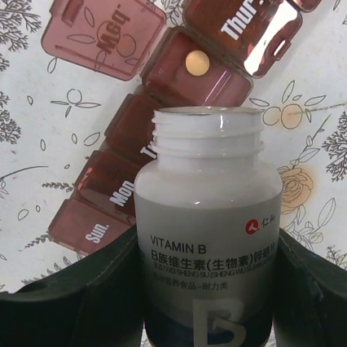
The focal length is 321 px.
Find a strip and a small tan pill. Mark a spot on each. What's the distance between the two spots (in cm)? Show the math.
Strip: pixel (111, 182), depth ≈ 14.8 cm
Small tan pill: pixel (196, 62), depth ≈ 13.6 cm
Difference in the image plane ≈ 6.5 cm
Depth difference = 14.8 - 13.6 = 1.2 cm
Straight-line distance = √(difference in the image plane² + depth difference²) = √(6.5² + 1.2²) = 6.6 cm
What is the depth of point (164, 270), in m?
0.098
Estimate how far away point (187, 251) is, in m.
0.093
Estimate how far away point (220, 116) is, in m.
0.088
